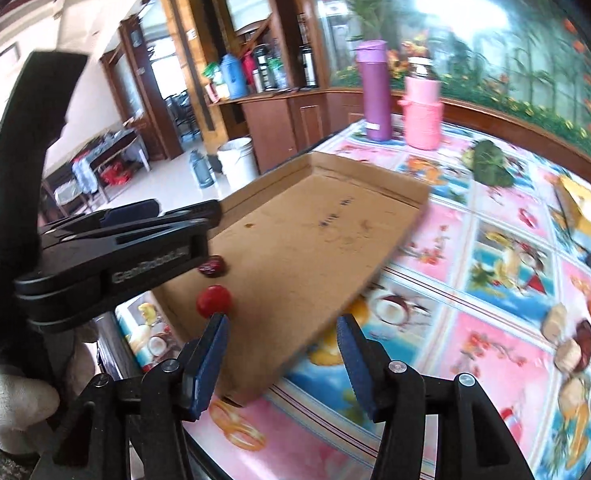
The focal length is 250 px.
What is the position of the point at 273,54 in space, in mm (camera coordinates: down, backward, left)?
(-1338, -1403, 137)

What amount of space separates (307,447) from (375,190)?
11.95 inches

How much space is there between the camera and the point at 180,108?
11.621 feet

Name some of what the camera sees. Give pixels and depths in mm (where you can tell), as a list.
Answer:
- tray (366,233): 265 mm
- date (212,266)
- tomato (214,300): 197 mm

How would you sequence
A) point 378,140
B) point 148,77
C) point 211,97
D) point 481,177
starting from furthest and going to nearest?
point 148,77
point 211,97
point 378,140
point 481,177

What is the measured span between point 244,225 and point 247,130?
2.049 m

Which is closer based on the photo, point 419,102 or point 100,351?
point 100,351

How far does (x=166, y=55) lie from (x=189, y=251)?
499.5cm

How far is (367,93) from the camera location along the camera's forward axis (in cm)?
42.6

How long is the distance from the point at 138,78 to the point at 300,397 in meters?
3.953

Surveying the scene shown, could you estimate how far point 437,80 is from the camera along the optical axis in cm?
32.9

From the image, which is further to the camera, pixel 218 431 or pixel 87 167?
pixel 87 167

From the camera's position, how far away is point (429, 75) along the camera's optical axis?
327 millimetres

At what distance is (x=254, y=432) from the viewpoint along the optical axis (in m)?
0.133

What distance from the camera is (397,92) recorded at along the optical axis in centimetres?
105.9

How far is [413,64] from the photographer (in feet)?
1.094

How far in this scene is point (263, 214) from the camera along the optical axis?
0.325 meters

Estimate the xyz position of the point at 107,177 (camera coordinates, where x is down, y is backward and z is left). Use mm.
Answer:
(-1067, -3066, 3031)
